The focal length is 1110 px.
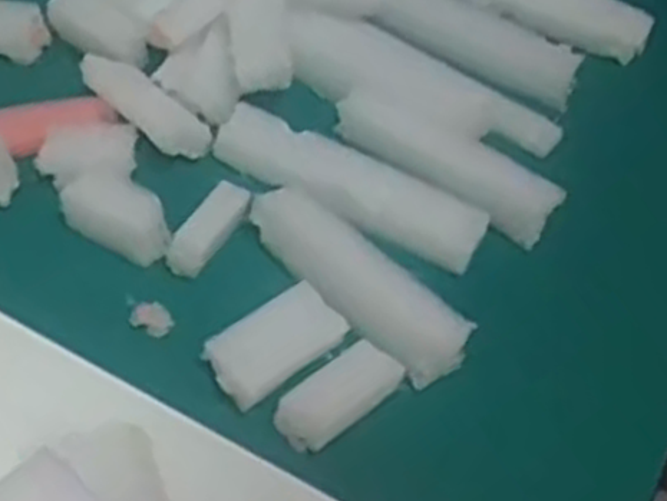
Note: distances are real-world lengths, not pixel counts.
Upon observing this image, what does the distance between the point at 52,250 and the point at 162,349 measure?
0.071 metres

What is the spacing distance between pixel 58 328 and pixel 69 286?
0.075ft

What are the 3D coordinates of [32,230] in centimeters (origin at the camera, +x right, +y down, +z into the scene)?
(-13.4, -0.9, 48.5)

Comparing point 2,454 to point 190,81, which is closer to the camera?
point 2,454

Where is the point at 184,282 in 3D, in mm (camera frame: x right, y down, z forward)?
(-65, 14, 478)

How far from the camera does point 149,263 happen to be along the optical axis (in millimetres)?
481

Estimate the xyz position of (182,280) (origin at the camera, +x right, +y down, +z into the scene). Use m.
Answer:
(-0.065, 0.013, 0.478)

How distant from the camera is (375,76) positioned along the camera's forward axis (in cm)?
55.4

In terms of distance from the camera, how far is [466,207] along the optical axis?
0.501 metres

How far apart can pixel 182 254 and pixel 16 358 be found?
0.281ft

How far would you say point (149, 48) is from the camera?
548 millimetres

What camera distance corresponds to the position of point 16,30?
558mm

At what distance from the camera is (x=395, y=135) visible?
53.0 centimetres

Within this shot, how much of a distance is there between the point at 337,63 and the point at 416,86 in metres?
0.042

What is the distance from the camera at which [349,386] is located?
442 millimetres

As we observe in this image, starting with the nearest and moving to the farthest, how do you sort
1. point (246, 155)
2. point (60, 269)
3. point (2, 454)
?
point (2, 454), point (60, 269), point (246, 155)

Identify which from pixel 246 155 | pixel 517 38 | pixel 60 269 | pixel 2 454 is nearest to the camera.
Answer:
pixel 2 454

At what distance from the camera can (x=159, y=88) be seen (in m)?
0.536

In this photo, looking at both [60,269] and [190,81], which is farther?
[190,81]

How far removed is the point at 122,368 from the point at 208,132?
133 millimetres

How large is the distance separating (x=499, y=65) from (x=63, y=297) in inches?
10.25

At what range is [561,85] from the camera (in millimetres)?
574

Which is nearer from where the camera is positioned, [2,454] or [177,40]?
[2,454]
